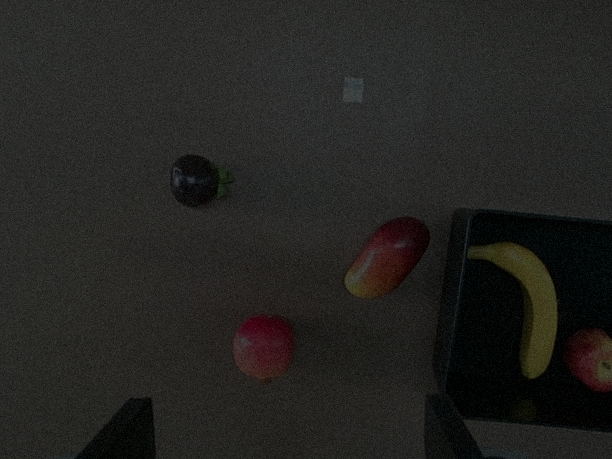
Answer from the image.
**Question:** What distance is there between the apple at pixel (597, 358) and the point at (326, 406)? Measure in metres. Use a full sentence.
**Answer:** Measured point to point, the apple at pixel (597, 358) and the point at (326, 406) are 0.347 meters apart.

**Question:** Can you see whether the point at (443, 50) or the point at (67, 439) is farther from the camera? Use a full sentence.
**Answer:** Depth comparison of the point at (443, 50) and the point at (67, 439): the farther is the point at (67, 439).

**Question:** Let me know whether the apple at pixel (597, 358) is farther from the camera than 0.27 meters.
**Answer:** Yes.

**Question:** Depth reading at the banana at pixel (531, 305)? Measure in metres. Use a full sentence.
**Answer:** The depth of the banana at pixel (531, 305) is 0.556 meters.

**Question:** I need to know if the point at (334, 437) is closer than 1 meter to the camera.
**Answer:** Yes.

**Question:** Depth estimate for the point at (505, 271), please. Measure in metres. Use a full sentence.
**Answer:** From the viewpoint of this photo, the point at (505, 271) is 0.588 meters away.

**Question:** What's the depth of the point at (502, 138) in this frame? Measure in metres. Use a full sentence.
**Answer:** The estimated depth of the point at (502, 138) from the camera is 0.561 meters.

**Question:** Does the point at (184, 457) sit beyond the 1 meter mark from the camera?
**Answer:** No.

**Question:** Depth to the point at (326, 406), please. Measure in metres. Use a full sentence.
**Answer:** The camera sees the point at (326, 406) at a depth of 0.631 meters.

